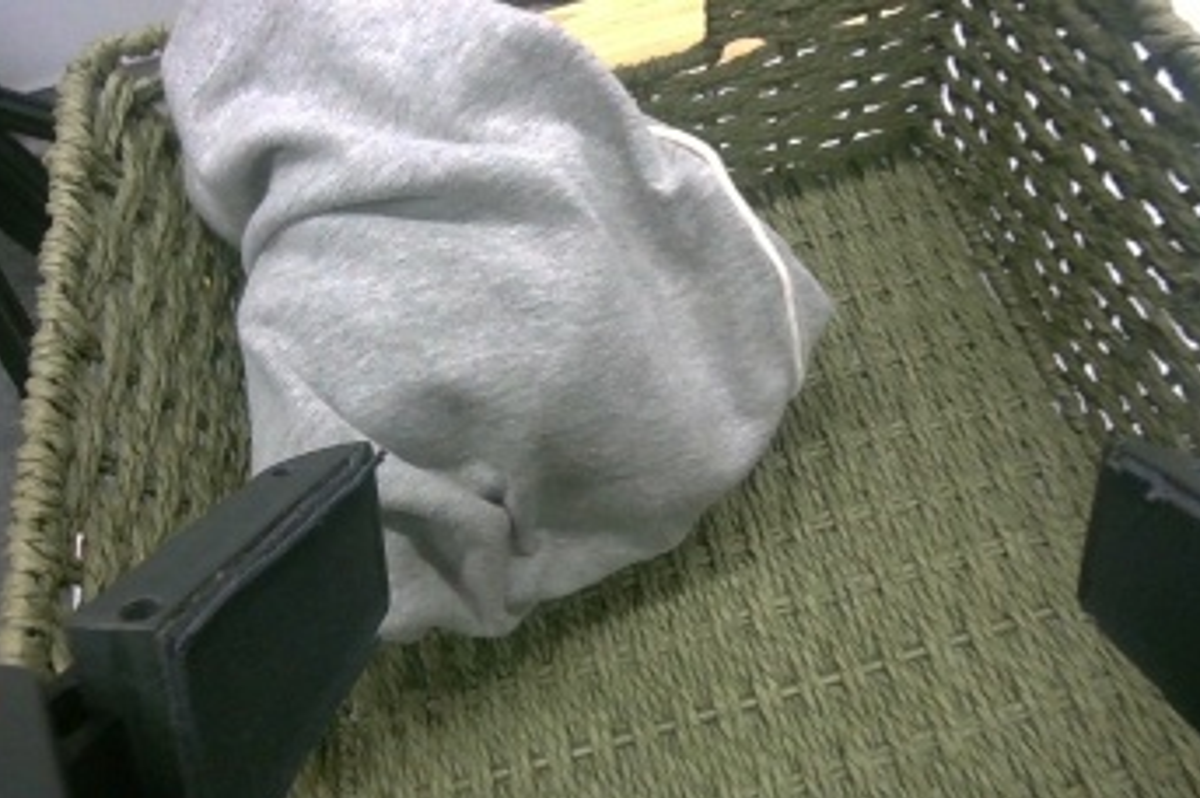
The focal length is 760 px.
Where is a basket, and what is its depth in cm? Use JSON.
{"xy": [1047, 201], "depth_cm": 23.0}
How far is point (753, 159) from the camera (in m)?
0.29
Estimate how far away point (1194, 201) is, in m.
0.17
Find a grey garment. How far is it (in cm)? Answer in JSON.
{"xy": [530, 309], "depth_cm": 16.0}
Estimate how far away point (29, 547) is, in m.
0.13
